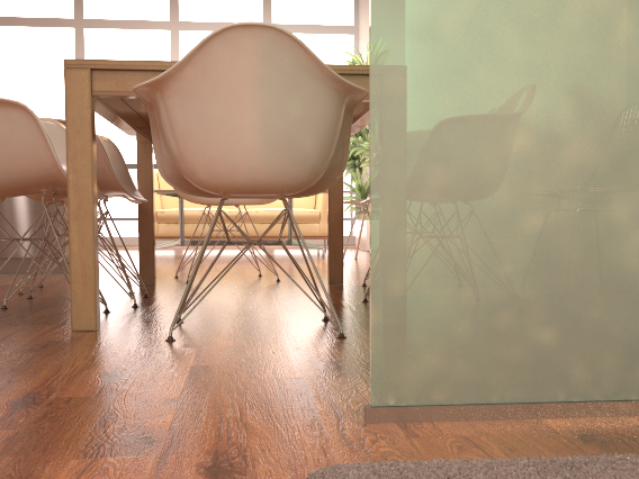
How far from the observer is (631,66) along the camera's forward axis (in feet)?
5.50

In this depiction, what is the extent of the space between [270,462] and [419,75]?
2.23 feet

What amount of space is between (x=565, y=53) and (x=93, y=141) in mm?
1775

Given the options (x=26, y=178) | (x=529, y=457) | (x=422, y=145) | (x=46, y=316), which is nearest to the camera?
(x=529, y=457)

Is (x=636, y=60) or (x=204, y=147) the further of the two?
(x=204, y=147)

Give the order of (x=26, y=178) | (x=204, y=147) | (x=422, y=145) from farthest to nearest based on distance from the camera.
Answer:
(x=26, y=178) > (x=204, y=147) > (x=422, y=145)

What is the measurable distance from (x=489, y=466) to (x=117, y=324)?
2.14m

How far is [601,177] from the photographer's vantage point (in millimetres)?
1678

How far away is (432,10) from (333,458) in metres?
0.75

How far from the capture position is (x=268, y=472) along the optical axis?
134cm

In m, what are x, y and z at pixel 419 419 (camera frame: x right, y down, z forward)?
(0.17, 0.30, 1.65)

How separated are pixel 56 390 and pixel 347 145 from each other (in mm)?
1492

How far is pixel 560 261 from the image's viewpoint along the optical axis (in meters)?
1.68

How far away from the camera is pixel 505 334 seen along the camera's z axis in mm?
1671

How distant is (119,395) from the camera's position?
76.6 inches

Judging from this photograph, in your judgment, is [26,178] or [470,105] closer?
[470,105]

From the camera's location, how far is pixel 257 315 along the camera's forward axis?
351 centimetres

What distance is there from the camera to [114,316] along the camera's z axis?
3.50 m

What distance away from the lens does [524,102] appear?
5.46ft

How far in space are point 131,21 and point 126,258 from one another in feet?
12.3

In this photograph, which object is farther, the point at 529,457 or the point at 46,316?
the point at 46,316

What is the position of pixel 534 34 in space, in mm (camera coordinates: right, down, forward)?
(360, -342, 1663)

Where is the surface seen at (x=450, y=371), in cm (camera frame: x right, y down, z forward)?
(22, 22, 167)
